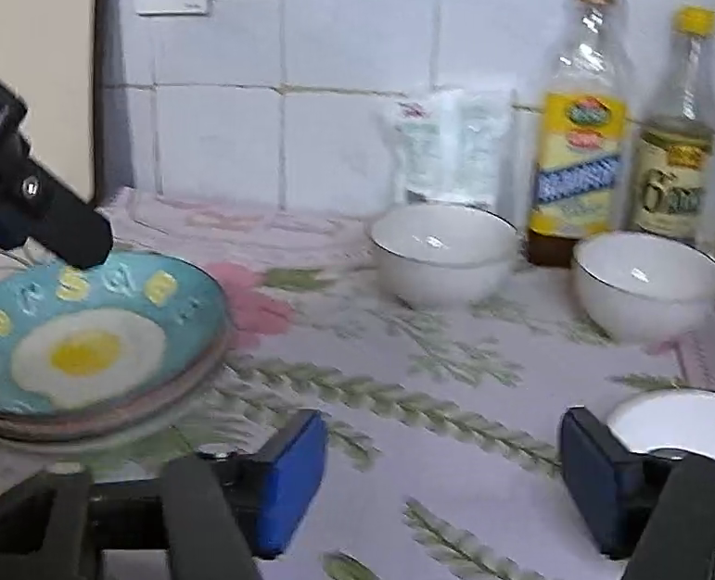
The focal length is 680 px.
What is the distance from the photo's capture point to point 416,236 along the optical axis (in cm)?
57.4

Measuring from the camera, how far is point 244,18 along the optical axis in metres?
0.649

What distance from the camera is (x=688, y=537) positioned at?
70 millimetres

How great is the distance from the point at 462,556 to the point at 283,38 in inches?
20.26

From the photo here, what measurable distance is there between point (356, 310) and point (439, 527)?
230 millimetres

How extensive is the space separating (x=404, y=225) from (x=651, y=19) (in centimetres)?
29.5

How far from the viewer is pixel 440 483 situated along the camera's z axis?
375 mm

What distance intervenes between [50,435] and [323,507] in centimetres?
15.5

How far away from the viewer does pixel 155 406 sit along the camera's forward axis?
373mm

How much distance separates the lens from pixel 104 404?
356mm

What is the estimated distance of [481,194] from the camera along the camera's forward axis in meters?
0.623

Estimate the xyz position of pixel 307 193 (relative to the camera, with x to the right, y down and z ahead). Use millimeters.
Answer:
(-53, -101, 717)

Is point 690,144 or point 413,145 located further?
point 413,145

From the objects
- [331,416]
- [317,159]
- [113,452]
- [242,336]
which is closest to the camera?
[113,452]

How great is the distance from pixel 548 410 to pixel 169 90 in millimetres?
519

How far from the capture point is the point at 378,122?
66.4 cm

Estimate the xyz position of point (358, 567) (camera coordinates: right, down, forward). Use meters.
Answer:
(-0.002, 0.137, 0.323)

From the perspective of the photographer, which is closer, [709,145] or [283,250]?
[709,145]

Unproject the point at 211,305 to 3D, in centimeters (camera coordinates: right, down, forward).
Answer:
(-9.9, 1.1, 46.2)

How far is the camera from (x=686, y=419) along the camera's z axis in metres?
0.343

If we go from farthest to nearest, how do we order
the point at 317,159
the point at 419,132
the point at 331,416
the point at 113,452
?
the point at 317,159 > the point at 419,132 > the point at 331,416 > the point at 113,452

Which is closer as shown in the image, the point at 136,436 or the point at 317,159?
the point at 136,436

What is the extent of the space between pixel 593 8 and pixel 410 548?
1.483ft
